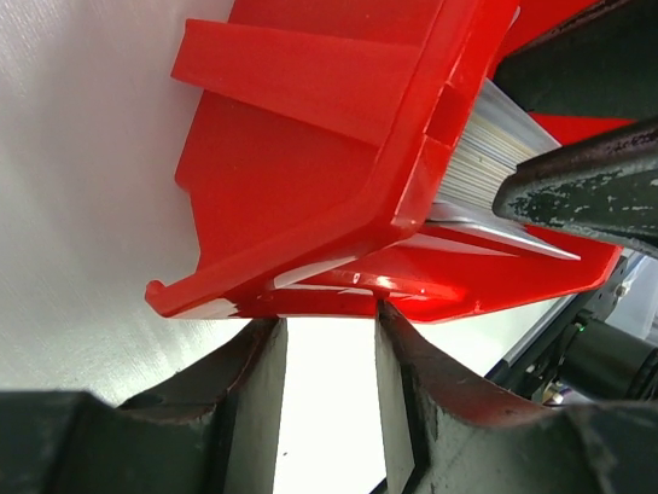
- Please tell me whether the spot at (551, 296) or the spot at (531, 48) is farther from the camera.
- The spot at (551, 296).
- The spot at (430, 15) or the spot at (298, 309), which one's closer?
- The spot at (430, 15).
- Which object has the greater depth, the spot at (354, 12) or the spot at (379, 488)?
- The spot at (379, 488).
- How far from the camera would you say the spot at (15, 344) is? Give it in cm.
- 11.3 centimeters.
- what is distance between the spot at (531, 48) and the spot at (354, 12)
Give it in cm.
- 4.9 centimeters.
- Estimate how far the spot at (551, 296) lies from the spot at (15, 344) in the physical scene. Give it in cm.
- 15.6 centimeters.
